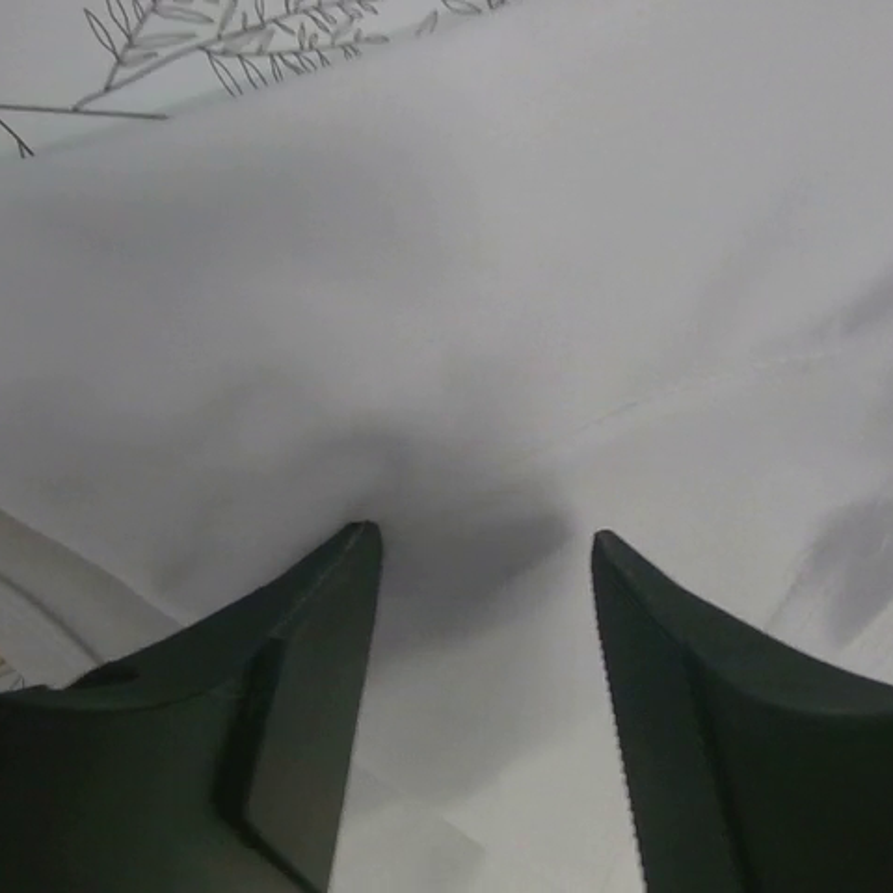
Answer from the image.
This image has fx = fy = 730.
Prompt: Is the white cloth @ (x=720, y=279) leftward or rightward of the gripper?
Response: Right

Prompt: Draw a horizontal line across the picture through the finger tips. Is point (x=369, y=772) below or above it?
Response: Below

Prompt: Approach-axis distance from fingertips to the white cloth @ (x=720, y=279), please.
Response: About 0.05 m

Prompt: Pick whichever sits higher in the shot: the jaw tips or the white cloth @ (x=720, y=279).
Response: The white cloth @ (x=720, y=279)

